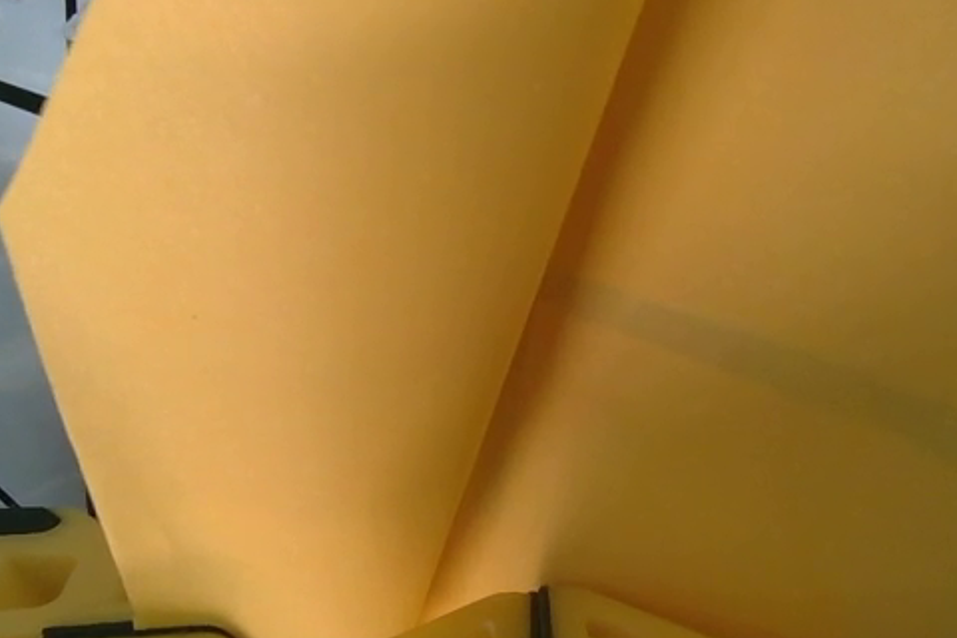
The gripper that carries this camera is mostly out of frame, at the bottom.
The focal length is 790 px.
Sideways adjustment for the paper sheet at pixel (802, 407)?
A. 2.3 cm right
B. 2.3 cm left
A
